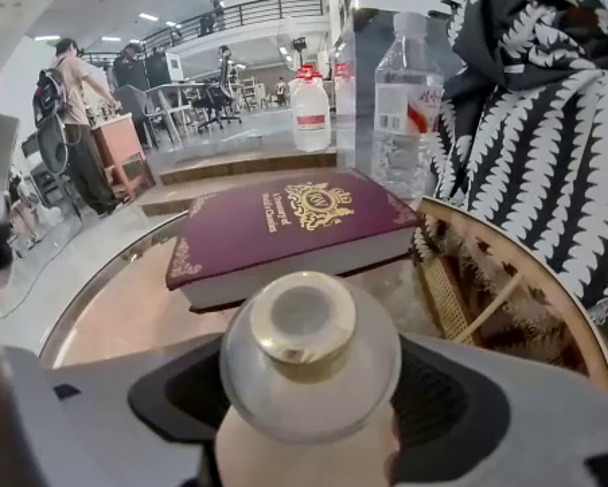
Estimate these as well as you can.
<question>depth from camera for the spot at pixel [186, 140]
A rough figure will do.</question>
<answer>220 centimeters</answer>
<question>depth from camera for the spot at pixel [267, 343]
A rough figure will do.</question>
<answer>6 centimeters</answer>
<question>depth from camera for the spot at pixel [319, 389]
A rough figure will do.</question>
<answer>7 centimeters</answer>
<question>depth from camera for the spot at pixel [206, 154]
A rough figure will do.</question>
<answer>170 centimeters</answer>
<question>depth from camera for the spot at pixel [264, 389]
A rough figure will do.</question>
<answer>7 centimeters</answer>
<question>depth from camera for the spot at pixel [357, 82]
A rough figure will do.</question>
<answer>41 centimeters</answer>
